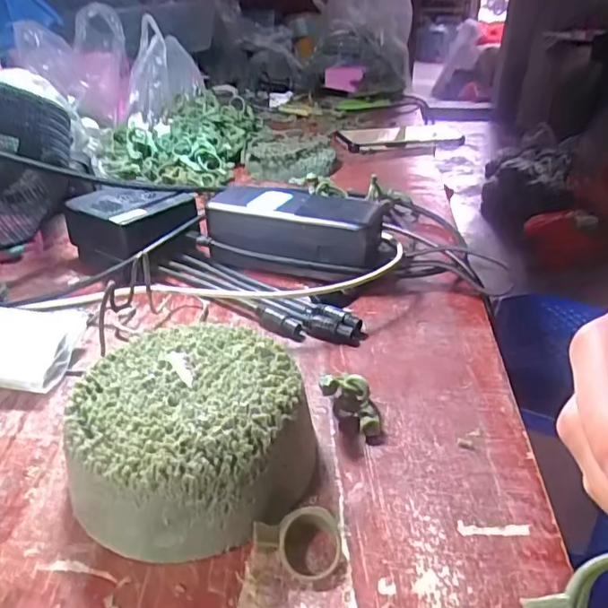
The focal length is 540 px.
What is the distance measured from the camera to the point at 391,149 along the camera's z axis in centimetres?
68.3

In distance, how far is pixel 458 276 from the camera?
395 mm

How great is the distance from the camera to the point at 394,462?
0.253m

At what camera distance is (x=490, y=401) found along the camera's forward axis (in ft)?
0.948

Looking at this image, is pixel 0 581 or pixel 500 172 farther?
pixel 500 172

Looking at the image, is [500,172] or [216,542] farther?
[500,172]

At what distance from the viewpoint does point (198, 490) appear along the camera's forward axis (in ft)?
0.657

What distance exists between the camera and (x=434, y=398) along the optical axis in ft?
0.959

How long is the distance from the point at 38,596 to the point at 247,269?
0.845ft

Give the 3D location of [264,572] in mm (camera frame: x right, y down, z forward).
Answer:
(-15, 103, 206)

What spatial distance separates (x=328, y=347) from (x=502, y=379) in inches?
4.04

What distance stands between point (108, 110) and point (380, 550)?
67.3 cm

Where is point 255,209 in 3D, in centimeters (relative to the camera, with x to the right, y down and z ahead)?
(-3.6, -7.0, 39.8)

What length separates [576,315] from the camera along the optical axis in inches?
35.73

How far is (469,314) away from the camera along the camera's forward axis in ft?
1.195

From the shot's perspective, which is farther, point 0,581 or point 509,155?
point 509,155

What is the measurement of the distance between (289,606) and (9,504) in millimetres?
132

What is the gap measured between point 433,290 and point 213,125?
385 millimetres

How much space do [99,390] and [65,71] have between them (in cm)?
50.9

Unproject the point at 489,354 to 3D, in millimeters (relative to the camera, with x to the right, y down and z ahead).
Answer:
(112, 31, 324)

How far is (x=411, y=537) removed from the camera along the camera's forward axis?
0.219 metres

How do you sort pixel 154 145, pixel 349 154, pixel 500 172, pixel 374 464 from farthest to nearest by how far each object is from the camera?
pixel 500 172, pixel 349 154, pixel 154 145, pixel 374 464

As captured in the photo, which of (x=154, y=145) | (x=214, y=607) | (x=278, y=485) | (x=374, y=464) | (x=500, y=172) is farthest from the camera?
(x=500, y=172)
